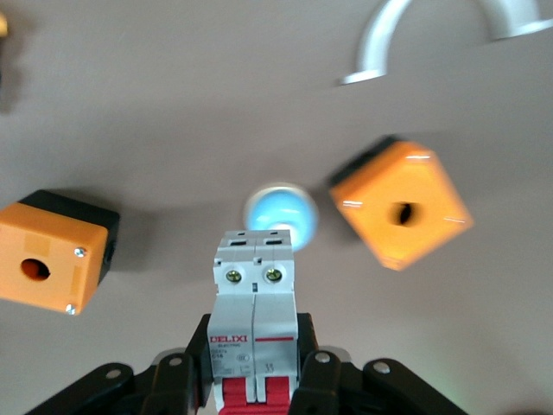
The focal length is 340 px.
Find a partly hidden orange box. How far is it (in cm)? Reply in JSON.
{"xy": [54, 250], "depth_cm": 25.5}
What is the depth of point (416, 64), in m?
0.275
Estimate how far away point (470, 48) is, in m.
0.272
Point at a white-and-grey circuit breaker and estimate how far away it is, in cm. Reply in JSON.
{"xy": [256, 303], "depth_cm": 14.3}
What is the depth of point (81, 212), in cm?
29.5
